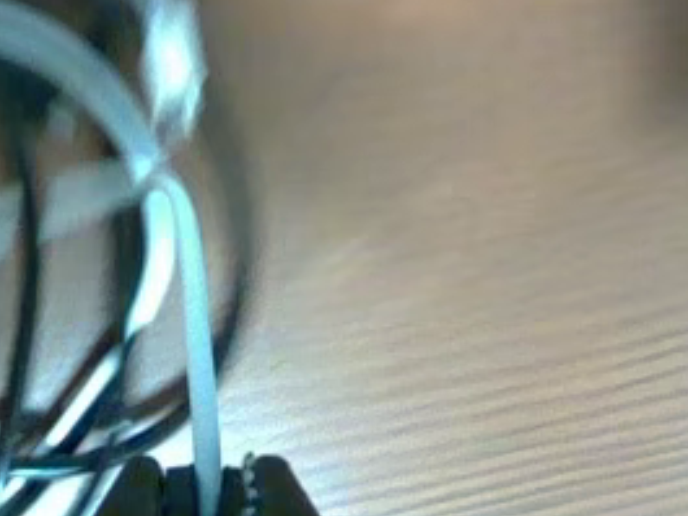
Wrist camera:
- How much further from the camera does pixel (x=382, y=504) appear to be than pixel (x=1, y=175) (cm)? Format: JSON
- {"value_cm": 3.7}
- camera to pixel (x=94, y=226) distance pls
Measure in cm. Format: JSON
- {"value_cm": 17.2}
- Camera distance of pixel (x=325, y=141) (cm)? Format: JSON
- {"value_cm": 18.9}
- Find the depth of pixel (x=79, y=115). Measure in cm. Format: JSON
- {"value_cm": 16.9}
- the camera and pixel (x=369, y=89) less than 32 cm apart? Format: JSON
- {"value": true}
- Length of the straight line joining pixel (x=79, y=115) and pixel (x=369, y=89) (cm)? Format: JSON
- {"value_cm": 6.5}
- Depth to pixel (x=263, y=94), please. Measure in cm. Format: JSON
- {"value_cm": 18.3}
